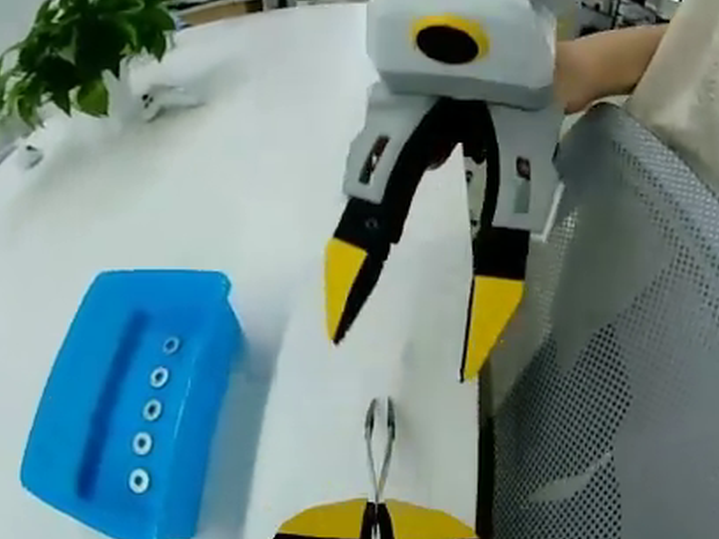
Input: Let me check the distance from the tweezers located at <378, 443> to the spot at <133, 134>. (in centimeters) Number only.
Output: 61.0
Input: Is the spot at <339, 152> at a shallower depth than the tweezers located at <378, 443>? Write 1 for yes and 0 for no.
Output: 0
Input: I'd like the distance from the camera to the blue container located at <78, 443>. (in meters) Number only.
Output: 0.184
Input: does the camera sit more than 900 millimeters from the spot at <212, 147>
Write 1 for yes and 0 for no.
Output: 0
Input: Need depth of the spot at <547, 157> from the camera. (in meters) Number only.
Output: 0.140
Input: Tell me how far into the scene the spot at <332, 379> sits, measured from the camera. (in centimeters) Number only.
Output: 23.1
